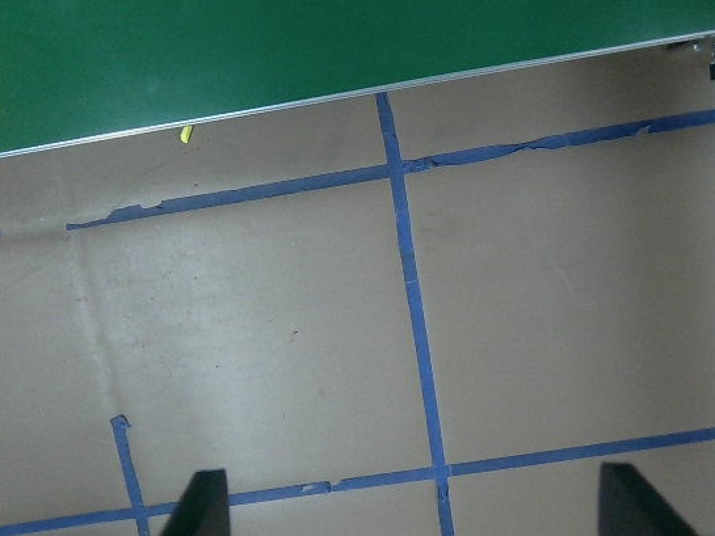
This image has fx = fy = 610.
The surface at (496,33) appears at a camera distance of 0.357 metres.
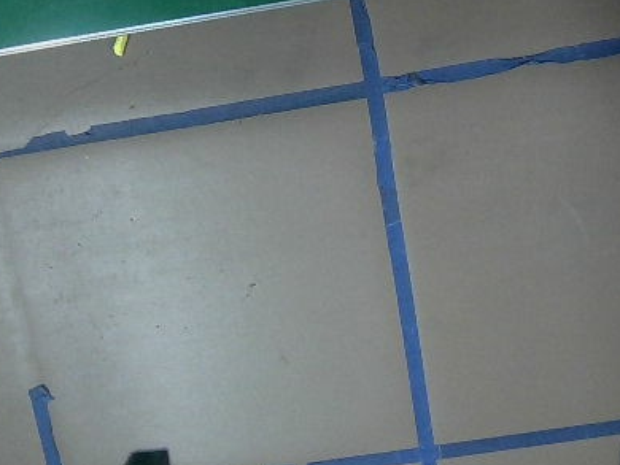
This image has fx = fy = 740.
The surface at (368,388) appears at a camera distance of 0.485 metres.
